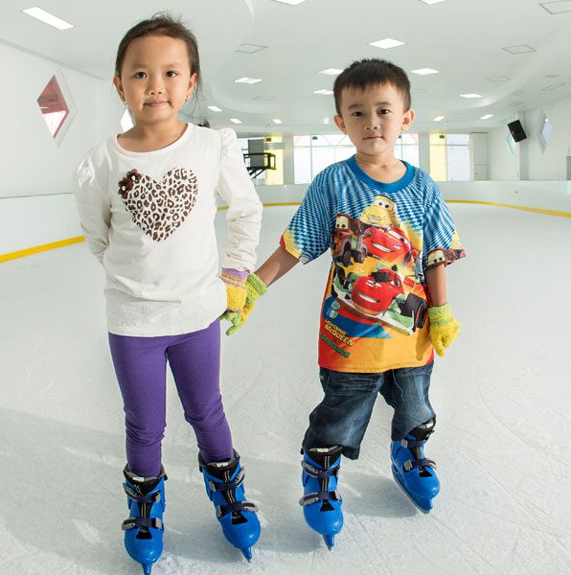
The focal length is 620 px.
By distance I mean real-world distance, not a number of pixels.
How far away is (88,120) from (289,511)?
383 inches

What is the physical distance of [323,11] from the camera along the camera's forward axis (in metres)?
7.52

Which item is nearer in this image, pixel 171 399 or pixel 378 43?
pixel 171 399

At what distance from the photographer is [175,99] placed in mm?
1178

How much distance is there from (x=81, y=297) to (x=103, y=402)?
2.20 m

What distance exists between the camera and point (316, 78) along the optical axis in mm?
12296

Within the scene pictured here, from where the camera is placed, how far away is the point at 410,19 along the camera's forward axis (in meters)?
8.05

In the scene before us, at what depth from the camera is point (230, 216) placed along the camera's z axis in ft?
4.24

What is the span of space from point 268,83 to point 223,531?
41.5ft

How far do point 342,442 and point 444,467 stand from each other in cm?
44

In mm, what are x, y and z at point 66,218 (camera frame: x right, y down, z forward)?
(-3073, -975, 8634)

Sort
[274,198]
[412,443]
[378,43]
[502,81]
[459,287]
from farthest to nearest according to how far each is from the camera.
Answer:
[274,198] > [502,81] > [378,43] > [459,287] > [412,443]

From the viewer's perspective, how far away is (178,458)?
172 centimetres

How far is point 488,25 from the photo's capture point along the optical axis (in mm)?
8437

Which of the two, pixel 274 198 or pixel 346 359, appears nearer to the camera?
pixel 346 359

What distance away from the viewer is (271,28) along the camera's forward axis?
327 inches

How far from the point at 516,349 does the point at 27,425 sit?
6.50ft

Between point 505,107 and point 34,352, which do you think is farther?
point 505,107

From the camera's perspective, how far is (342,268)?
128cm

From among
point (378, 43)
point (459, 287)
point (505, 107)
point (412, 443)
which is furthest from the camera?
point (505, 107)

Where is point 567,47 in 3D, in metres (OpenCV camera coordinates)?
(4.21, -3.58, 9.29)

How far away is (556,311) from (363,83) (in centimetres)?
257

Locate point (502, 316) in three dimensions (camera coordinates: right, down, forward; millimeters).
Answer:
(1156, 156, 3298)
